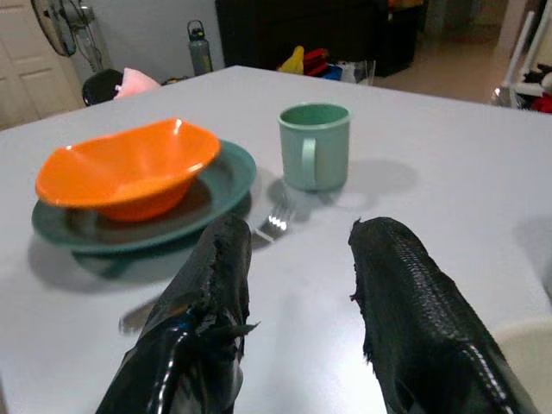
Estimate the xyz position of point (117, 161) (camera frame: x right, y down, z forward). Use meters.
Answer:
(-0.190, -0.051, 0.418)

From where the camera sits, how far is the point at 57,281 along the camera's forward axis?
0.307 m

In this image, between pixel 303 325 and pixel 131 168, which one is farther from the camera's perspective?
pixel 131 168

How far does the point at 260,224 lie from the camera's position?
0.347 meters

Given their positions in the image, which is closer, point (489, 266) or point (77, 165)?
point (489, 266)

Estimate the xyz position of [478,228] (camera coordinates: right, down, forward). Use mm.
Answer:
(187, 23, 316)

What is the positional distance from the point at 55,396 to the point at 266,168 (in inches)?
12.03

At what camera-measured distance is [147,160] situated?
1.398 feet

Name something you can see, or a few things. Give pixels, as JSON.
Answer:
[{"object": "door", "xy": [25, 59]}]

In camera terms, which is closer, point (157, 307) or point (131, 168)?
point (157, 307)

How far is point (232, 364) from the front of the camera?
0.216 feet

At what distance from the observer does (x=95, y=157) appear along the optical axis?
40.7cm

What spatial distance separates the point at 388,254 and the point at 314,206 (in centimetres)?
29.0

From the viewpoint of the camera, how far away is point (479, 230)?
31.3cm

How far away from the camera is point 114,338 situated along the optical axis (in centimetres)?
25.4

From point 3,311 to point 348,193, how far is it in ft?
1.098

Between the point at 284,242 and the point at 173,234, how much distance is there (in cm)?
10.0

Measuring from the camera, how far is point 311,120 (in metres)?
0.416
